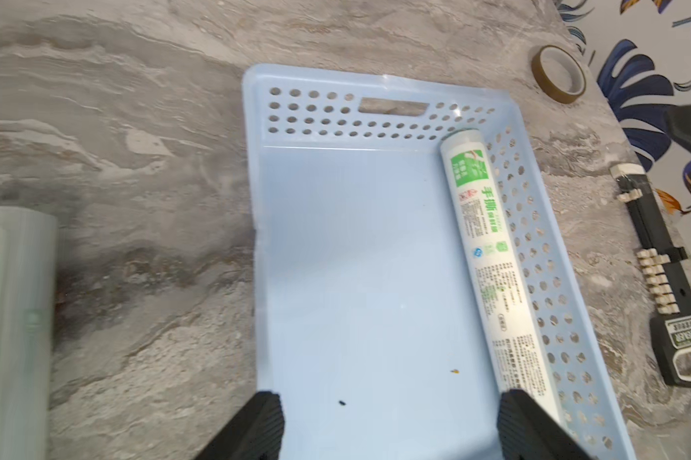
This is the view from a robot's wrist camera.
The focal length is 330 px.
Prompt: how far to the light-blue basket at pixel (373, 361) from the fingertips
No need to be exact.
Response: 192 mm.

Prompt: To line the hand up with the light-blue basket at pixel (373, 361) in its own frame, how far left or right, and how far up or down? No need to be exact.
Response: Left 15 mm and down 133 mm.

